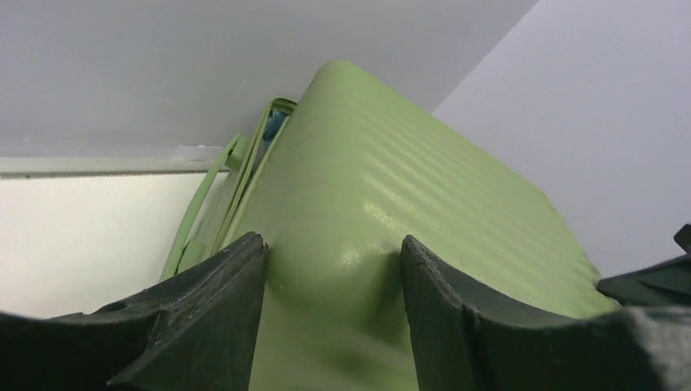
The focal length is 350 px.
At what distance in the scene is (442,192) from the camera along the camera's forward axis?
259 millimetres

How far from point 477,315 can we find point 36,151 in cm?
43.9

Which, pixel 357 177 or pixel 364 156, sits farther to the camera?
pixel 364 156

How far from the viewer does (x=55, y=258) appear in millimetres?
290

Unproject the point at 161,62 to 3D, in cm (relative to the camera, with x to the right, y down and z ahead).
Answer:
(-18.8, -14.2, 36.1)

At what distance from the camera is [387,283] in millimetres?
138

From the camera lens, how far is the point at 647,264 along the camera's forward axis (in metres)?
0.629

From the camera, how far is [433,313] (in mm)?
87

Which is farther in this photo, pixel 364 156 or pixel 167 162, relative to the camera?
pixel 167 162

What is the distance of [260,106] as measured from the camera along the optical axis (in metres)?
0.495

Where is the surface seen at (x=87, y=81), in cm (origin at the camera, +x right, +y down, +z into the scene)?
(-24.5, -11.4, 33.4)

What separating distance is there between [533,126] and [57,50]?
76.4cm

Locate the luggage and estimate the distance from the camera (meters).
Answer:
[390, 188], 0.212 meters

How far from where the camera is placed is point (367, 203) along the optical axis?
0.573 feet

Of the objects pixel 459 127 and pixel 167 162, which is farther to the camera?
pixel 459 127

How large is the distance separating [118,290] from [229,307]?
0.878 feet

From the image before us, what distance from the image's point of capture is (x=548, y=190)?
0.714m

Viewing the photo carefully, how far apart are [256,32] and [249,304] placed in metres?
0.361
